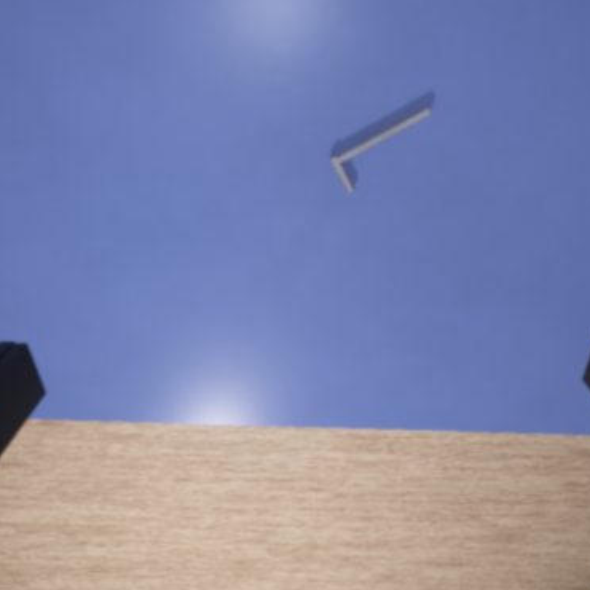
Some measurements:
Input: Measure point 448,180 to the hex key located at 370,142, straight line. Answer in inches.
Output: 3.1 inches.
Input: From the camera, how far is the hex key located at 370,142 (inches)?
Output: 13.5 inches.
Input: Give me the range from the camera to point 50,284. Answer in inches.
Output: 17.0 inches.
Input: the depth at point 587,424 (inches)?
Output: 20.5 inches.
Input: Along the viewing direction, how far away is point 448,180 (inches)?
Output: 14.3 inches.
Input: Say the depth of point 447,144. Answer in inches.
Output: 13.7 inches.
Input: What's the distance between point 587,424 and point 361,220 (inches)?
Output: 15.3 inches.
